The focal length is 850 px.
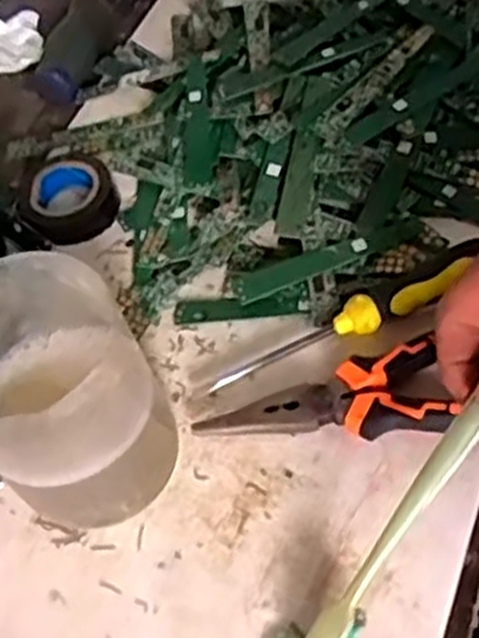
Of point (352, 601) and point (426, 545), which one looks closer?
point (352, 601)

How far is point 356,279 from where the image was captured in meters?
0.426

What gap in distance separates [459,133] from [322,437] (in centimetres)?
19.1

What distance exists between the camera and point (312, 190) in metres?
0.448

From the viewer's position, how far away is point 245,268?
0.446 m

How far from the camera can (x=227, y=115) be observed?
48.6 centimetres

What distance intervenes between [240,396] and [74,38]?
26.9 cm

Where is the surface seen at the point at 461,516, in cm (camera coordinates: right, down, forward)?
(9.4, 8.3, 35.1)

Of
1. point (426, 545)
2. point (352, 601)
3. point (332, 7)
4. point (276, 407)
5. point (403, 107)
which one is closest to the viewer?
point (352, 601)

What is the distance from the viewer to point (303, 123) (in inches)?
17.95

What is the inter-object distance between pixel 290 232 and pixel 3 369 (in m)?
0.157

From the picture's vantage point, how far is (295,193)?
446mm

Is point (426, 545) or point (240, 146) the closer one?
point (426, 545)

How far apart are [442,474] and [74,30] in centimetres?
36.9

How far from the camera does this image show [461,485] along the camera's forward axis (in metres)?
0.359

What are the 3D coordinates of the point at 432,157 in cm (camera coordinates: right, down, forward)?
(10.3, -8.6, 45.0)

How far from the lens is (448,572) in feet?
1.108

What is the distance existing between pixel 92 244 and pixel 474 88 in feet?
0.751

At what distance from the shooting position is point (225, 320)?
0.426 m

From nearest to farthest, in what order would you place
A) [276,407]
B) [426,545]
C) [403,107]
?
[426,545] < [276,407] < [403,107]

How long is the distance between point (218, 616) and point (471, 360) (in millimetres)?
144

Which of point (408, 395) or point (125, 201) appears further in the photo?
point (125, 201)

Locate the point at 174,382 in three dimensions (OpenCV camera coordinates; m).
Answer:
(-0.031, 0.031, 0.413)
